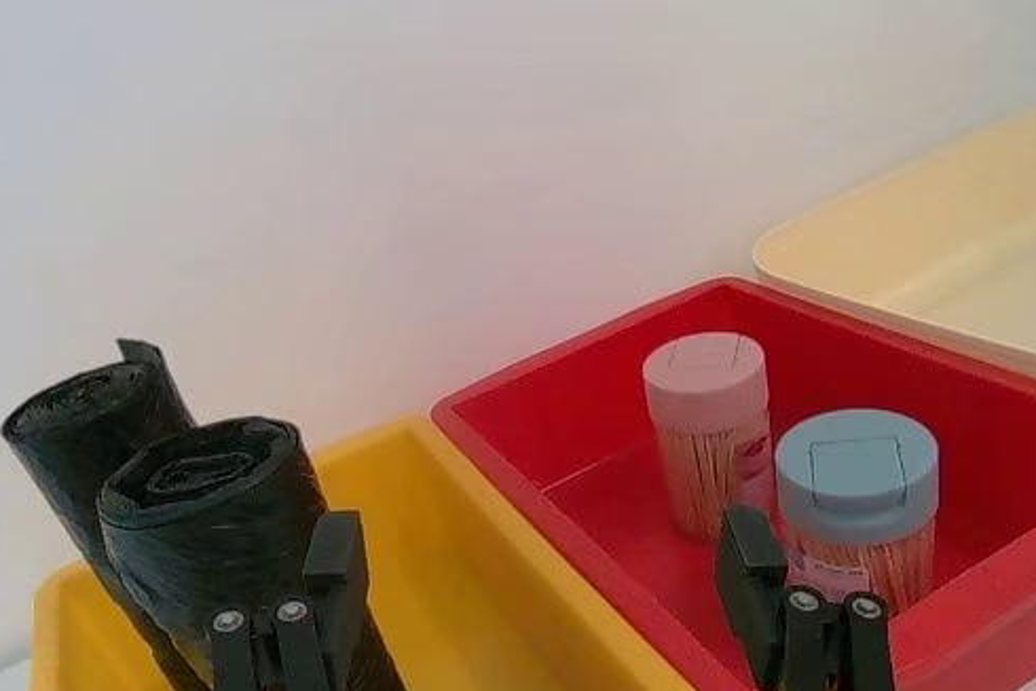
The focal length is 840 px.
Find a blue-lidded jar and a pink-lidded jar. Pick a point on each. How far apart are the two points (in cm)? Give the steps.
Blue-lidded jar: at (855, 470), depth ≈ 28.8 cm
Pink-lidded jar: at (707, 402), depth ≈ 34.7 cm
Offset across the image ≈ 4.8 cm
Depth offset = 34.7 − 28.8 = 5.9 cm
Distance = √(offset across the image² + depth offset²) = √(4.8² + 5.9²) = 7.6 cm
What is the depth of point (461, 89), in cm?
42.3
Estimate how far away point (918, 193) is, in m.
0.58
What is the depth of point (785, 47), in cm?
51.2
